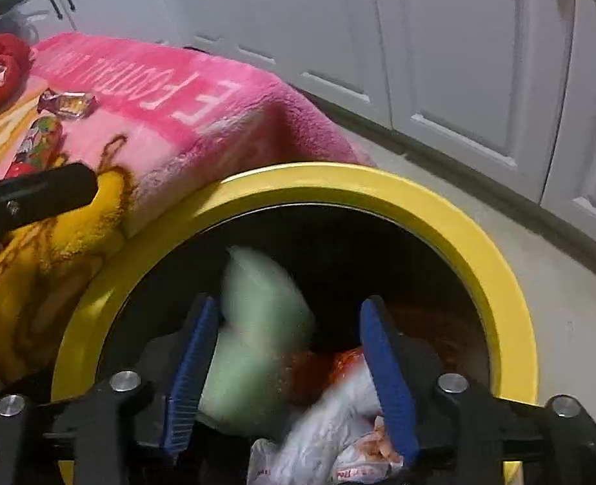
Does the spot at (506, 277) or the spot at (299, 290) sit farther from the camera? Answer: the spot at (299, 290)
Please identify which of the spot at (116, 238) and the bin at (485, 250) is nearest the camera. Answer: the bin at (485, 250)
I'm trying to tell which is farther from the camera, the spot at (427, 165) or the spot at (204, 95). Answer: the spot at (427, 165)
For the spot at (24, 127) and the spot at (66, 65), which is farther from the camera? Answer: the spot at (66, 65)
